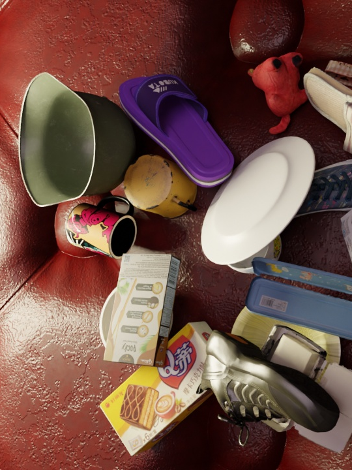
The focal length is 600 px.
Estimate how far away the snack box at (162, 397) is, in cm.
102.6
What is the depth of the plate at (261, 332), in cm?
97.4
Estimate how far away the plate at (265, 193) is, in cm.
95.1
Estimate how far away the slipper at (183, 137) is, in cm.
103.0
